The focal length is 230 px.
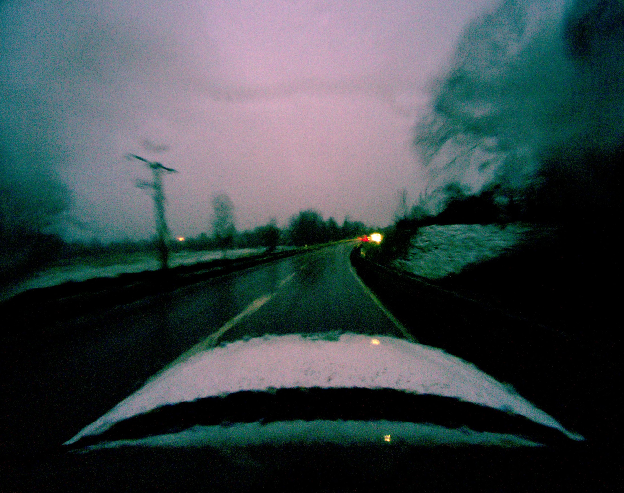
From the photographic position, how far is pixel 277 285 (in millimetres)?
8899

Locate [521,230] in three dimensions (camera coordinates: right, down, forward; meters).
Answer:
(6.61, -0.48, 7.53)

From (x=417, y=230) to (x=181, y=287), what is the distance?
989 inches

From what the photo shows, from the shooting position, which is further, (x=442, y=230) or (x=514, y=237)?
(x=442, y=230)

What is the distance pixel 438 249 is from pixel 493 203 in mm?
13053

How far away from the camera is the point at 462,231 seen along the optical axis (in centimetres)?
2325

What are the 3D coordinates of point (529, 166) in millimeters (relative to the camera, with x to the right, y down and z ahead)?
(6013, -2184, 6589)

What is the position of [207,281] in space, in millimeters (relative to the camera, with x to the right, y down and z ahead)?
(-4853, 1602, 10435)

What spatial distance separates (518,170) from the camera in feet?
21.9

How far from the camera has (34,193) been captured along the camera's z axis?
8.61 meters

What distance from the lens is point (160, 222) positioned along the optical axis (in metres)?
19.4

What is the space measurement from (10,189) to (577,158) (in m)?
16.9

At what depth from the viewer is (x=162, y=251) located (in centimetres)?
1945

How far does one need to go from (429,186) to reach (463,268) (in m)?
8.97

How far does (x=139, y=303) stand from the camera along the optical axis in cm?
649

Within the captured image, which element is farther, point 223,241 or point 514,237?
point 223,241

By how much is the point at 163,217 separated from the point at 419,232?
83.4ft

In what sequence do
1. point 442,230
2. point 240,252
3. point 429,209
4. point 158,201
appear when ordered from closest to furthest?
point 240,252, point 158,201, point 442,230, point 429,209

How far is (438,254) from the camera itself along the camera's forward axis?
22343 millimetres

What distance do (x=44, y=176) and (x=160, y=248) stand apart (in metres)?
11.5

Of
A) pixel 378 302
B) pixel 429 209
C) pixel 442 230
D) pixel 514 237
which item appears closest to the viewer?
pixel 378 302

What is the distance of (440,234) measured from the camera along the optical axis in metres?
24.2

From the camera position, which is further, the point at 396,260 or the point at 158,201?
the point at 396,260
